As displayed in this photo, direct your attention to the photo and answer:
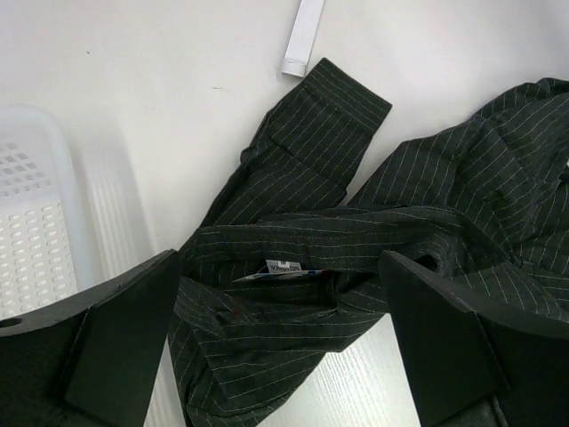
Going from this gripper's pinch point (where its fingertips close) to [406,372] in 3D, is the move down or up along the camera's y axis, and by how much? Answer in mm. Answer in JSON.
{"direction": "down", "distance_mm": 36}

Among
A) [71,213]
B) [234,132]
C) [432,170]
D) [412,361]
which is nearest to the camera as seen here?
[412,361]

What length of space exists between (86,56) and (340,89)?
314 mm

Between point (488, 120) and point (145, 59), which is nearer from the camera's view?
point (488, 120)

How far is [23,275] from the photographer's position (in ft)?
1.114

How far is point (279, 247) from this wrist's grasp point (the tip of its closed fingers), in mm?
153

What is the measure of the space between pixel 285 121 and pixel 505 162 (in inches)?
9.29

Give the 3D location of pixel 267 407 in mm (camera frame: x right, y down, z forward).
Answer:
(-16, 162, 291)

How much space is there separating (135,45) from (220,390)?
0.408 m

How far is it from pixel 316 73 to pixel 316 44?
0.180 ft

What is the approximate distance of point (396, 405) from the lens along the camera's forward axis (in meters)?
0.337

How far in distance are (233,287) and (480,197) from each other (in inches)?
10.43

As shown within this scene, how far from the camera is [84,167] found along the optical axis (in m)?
0.378

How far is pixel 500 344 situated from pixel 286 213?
291mm

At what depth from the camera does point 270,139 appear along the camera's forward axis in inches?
15.61

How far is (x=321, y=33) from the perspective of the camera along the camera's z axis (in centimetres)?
45.7

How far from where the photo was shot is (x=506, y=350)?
0.068 meters

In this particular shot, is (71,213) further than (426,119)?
No

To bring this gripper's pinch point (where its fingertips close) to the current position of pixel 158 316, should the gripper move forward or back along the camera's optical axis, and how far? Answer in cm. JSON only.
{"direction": "back", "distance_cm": 2.4}

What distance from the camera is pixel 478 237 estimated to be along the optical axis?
277 mm

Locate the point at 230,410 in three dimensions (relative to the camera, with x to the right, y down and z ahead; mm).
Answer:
(-44, 156, 277)

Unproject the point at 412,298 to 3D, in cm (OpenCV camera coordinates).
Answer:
(4.3, 2.8, 11.7)

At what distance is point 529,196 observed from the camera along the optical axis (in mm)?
350

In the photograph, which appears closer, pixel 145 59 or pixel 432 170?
pixel 432 170

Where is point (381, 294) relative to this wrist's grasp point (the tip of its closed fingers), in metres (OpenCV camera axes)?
(0.079, 0.042, 0.128)

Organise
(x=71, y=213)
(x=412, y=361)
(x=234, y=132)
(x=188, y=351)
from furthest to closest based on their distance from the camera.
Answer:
(x=234, y=132) > (x=188, y=351) > (x=71, y=213) > (x=412, y=361)

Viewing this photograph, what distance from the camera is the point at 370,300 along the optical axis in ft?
0.914
